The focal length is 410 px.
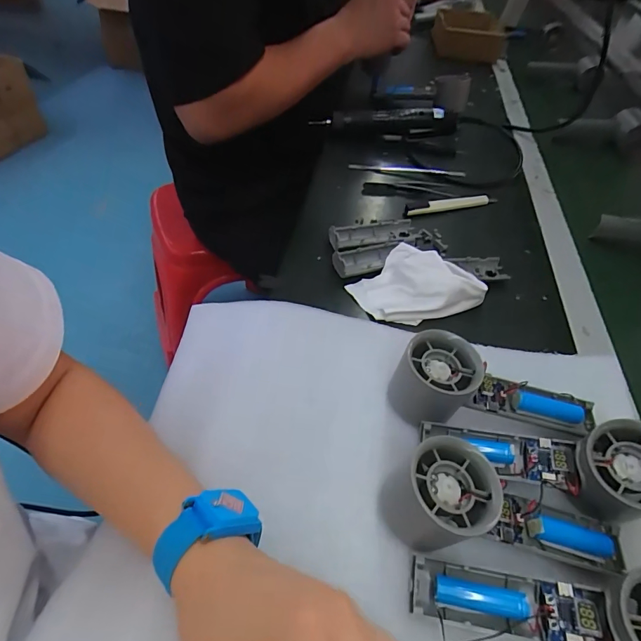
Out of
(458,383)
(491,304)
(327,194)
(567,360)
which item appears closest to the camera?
(458,383)

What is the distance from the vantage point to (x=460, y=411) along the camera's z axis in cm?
31.9

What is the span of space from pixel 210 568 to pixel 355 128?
64.3 centimetres

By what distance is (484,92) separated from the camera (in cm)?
85.3

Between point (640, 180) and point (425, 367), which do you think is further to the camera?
point (640, 180)

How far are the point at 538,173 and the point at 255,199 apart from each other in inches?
18.29

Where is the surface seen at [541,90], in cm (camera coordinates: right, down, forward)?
(51.2, -53.1, 97.8)

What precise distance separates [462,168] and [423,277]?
0.282 m

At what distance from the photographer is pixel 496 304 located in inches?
17.14

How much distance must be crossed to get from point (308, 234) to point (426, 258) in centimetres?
40.0

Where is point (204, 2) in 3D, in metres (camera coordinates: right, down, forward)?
(-0.134, -0.365, 0.486)

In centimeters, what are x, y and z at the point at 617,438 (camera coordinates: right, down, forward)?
(19.7, 7.9, 27.0)

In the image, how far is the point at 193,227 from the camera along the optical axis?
0.867m

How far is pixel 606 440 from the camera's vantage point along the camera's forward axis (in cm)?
26.9

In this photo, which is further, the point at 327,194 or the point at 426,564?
the point at 327,194

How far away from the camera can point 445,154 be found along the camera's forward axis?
2.093 feet

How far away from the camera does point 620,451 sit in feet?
0.875

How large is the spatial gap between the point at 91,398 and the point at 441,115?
63.9cm

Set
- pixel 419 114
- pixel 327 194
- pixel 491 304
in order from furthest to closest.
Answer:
pixel 327 194 → pixel 419 114 → pixel 491 304

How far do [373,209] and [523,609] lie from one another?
445 millimetres

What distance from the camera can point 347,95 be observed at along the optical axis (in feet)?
2.661

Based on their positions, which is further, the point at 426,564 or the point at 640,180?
the point at 640,180

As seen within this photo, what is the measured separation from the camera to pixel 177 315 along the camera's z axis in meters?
0.943
